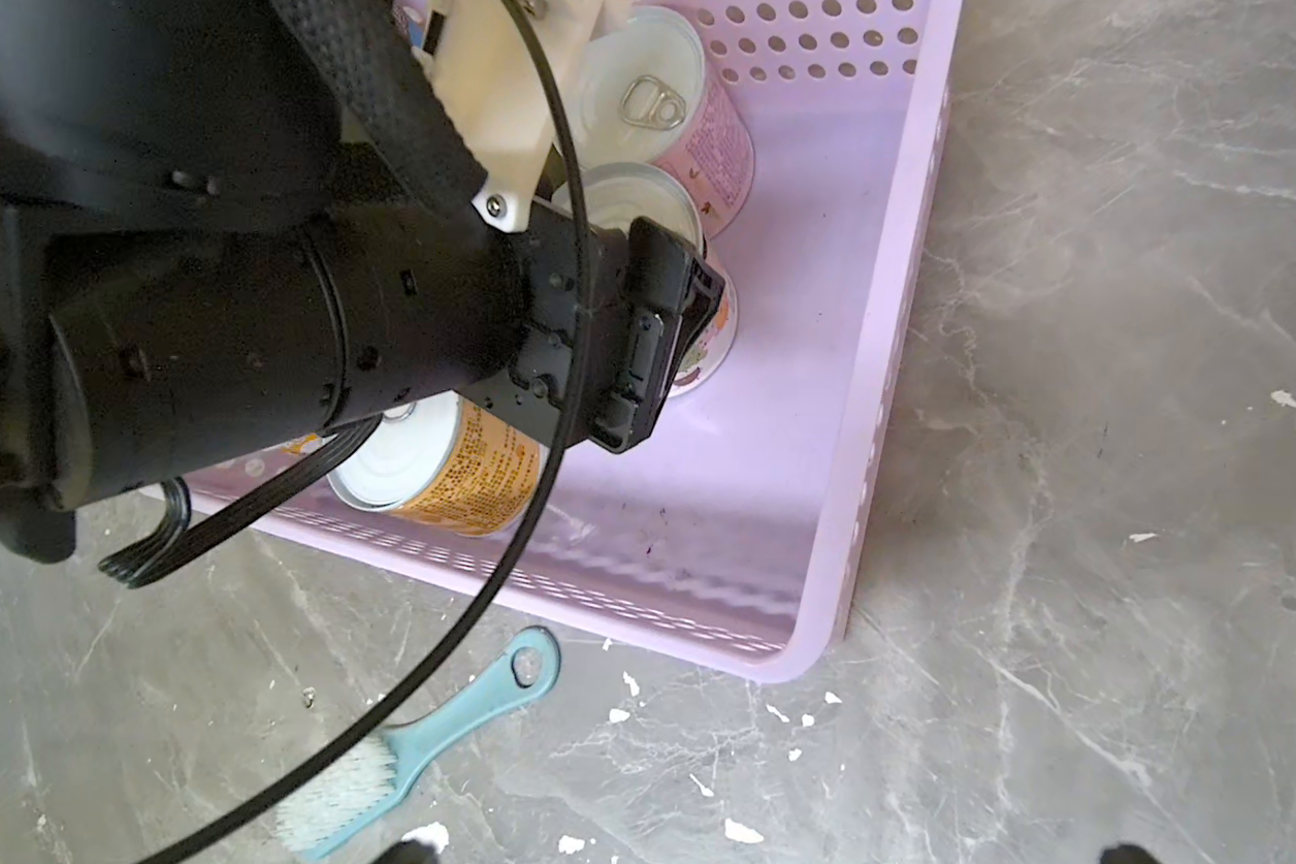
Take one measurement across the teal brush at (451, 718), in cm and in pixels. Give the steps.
True size ≈ 16.5 cm
Opposite edges: (284, 843), (555, 641)
Apparent size = sqrt((555 - 284)^2 + (843 - 641)^2) = 338 px
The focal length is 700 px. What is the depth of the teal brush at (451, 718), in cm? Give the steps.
Depth = focal length * true size / apparent size = 700 * 16.5 / 338 = 34.2 cm
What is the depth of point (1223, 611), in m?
0.242
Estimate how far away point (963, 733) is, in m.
0.260
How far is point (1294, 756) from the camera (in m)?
0.227
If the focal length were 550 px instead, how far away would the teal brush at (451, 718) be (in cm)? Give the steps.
Depth = focal length * true size / apparent size = 550 * 16.5 / 338 = 26.8 cm
